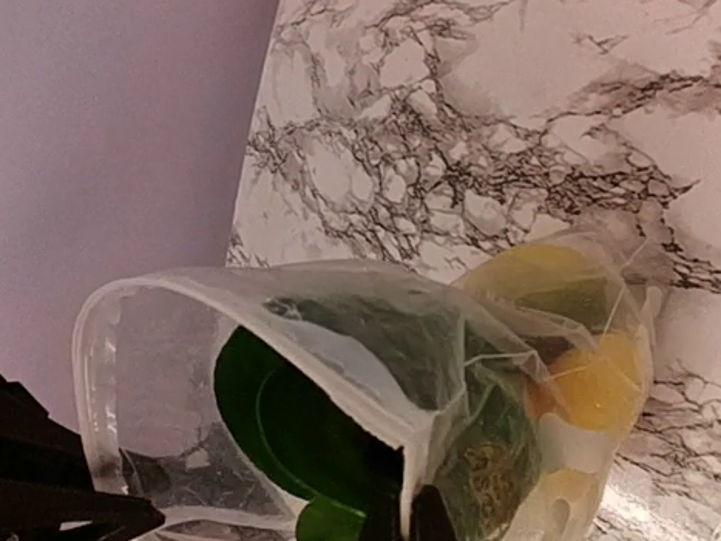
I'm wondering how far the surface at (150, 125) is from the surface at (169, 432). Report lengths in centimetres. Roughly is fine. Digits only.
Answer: 53
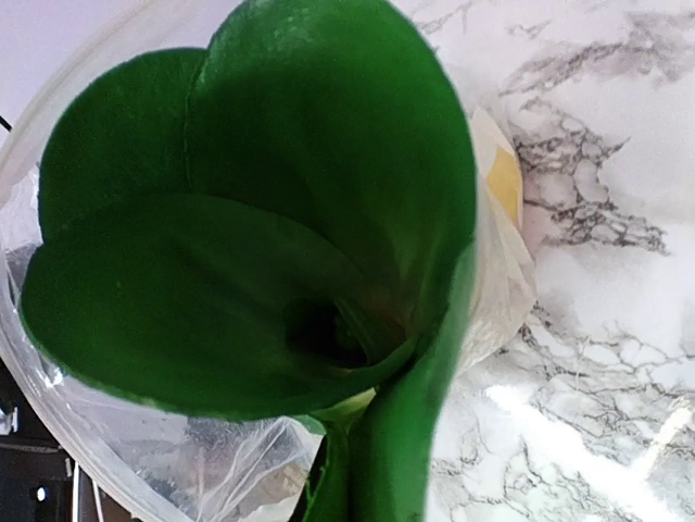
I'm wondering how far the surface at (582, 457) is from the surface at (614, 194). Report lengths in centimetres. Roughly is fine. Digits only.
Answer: 14
